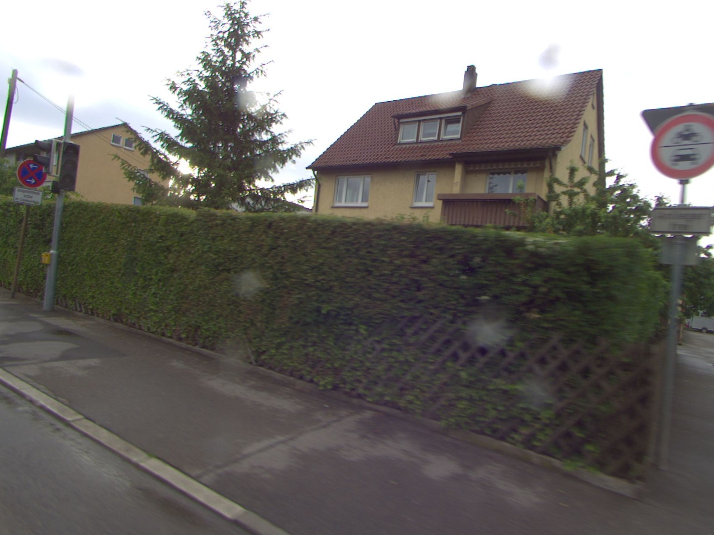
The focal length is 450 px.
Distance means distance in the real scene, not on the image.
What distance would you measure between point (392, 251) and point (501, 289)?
3.94 feet

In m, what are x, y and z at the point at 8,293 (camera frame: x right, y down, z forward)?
(-7.95, 0.57, 10.78)

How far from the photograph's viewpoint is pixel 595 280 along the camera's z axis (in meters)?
3.88

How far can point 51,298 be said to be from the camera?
8.90 m

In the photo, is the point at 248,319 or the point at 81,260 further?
the point at 81,260

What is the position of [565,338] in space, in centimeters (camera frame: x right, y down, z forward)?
(178, 58, 368)

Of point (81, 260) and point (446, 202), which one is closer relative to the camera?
point (81, 260)

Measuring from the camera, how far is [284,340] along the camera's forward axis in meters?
5.54

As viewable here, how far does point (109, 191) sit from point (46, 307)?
38953 mm

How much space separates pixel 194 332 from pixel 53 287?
4.09m

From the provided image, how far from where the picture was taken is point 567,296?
4.02 meters

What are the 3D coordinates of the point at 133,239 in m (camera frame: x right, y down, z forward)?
(-3.71, -0.45, 7.72)

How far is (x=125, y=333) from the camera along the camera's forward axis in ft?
25.2

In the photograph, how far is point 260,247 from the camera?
584 centimetres

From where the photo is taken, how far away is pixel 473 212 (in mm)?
15942

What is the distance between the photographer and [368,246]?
4.79 metres

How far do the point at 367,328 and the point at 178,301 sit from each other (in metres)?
3.53

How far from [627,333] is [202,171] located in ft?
36.2

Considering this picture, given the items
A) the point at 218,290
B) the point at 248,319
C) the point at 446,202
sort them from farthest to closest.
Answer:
the point at 446,202 > the point at 218,290 > the point at 248,319

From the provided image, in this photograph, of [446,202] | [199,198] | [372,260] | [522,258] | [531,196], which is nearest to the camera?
[522,258]

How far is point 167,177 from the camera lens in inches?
470

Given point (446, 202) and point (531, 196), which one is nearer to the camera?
point (531, 196)

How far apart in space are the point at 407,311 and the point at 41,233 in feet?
29.4
